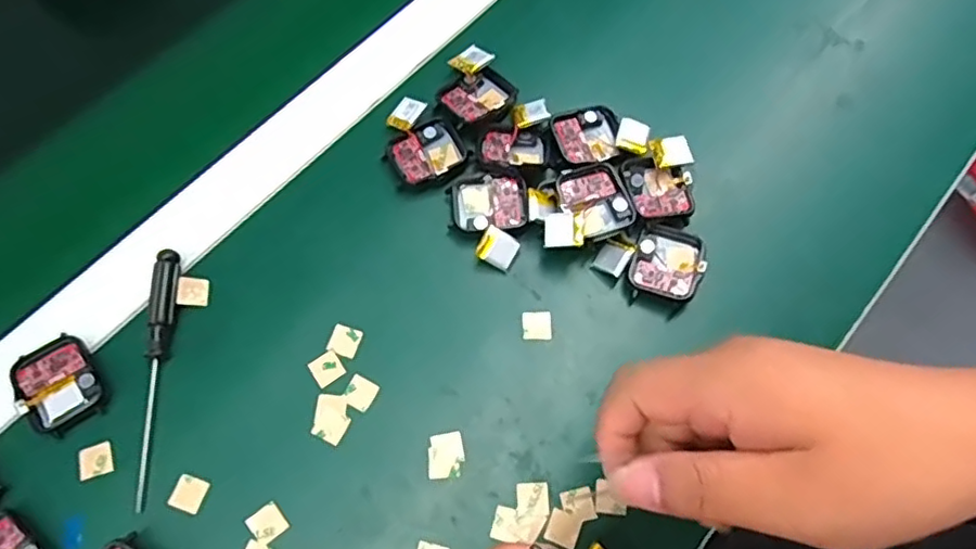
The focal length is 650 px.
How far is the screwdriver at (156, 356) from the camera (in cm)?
33.5
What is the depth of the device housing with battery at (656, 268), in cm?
36.4
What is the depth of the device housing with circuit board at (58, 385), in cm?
33.3
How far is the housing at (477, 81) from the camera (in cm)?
40.1
